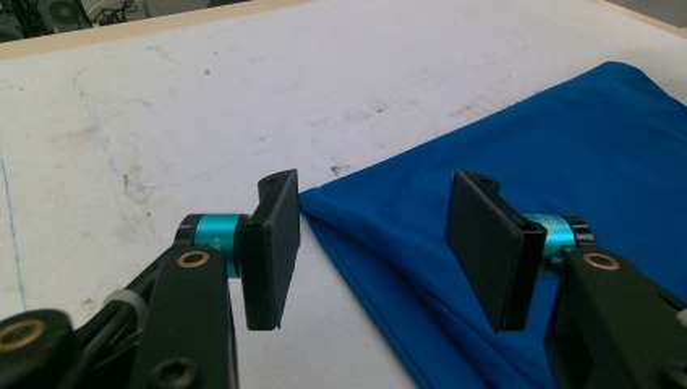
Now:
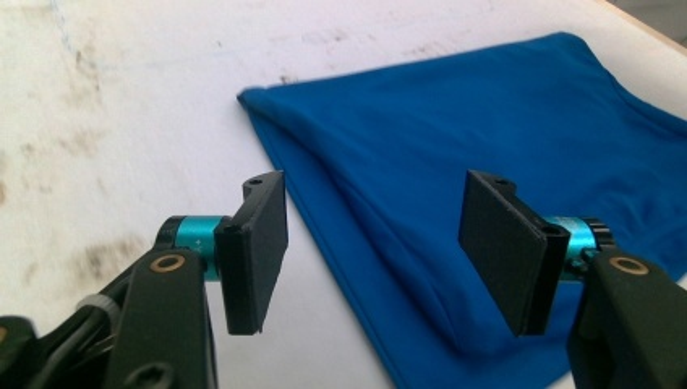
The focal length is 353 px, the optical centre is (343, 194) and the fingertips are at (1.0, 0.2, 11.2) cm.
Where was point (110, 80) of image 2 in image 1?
[160, 202]
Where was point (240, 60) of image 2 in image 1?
[286, 154]
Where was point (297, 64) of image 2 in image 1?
[345, 148]
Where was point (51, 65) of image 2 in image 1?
[101, 196]
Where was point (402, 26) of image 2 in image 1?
[441, 84]
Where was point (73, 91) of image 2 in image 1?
[125, 223]
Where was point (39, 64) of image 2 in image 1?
[90, 196]
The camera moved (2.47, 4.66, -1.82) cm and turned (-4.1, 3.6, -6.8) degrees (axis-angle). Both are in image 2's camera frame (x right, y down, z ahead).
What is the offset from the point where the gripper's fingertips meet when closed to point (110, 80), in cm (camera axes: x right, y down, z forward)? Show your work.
Match in image 1: (160, 202)
Lens distortion: small
Without the rotation = (160, 202) rotated by (4.1, -3.6, 6.8) degrees = (132, 153)
Shift in y = 153 - 80 = 73 px
Pixels from centre = 153 - 194 = -41 px
Depth = (focal length × move down - pixels from centre × move ahead) / shift = (353 × 4.66 - (-41) × (-1.82)) / 73 = (1644.98 - 74.62) / 73 = 1570.36 / 73 = 21.5 cm
Right of the camera ≈ -14.3 cm
Down from the camera ≈ -7.1 cm
Offset = (right, down, depth) - fingertips = (-14.3, -7.1, 21.5) - (1.0, 0.2, 11.2) = (-15.3, -7.3, 10.3) cm
Between the fingers? no
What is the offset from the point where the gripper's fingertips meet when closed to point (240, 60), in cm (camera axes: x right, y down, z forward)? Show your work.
Match in image 1: (286, 154)
Lens distortion: small
Without the rotation = (286, 154) rotated by (4.1, -3.6, 6.8) degrees = (269, 120)
Shift in y = 120 - 60 = 60 px
Pixels from centre = 120 - 194 = -74 px
Depth = (focal length × move down - pixels from centre × move ahead) / shift = (353 × 4.66 - (-74) × (-1.82)) / 60 = (1644.98 - 134.68) / 60 = 1510.3 / 60 = 25.2 cm
Right of the camera = (x - centre x) × depth / focal length = (240 - 343) × 25.2 / 353 = -7.4 cm
Down from the camera = (y - centre y) × depth / focal length = (60 - 194) × 25.2 / 353 = -9.6 cm
Offset = (right, down, depth) - fingertips = (-7.4, -9.6, 25.2) - (1.0, 0.2, 11.2) = (-8.4, -9.8, 14.0) cm
Between the fingers? no
